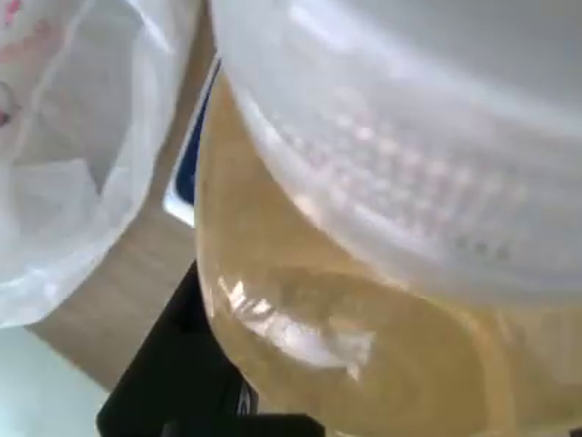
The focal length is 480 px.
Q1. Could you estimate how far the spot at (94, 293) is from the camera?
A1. about 36.4 cm

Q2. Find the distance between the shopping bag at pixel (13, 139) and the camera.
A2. about 36.4 cm

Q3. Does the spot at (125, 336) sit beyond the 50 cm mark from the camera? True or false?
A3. false

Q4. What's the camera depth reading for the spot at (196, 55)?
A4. about 33.2 cm

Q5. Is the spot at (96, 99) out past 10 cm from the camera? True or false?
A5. true

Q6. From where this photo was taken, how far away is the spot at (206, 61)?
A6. about 32.7 cm

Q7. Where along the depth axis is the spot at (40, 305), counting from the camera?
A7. about 35.3 cm

